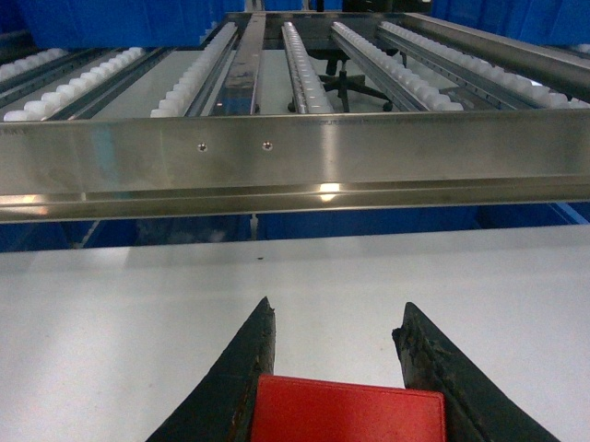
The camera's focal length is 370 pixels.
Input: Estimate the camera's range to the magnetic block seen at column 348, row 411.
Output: 6.5 cm.
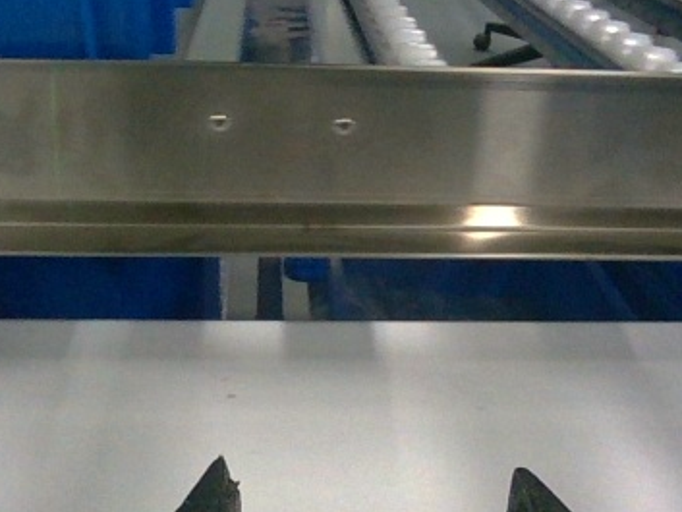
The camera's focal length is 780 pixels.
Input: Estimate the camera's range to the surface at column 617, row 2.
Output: 75.5 cm.
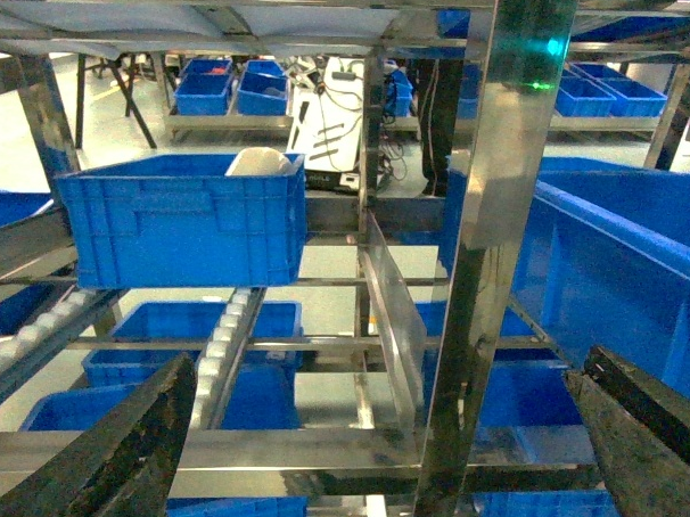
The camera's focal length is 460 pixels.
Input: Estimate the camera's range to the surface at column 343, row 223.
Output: 108.1 cm.
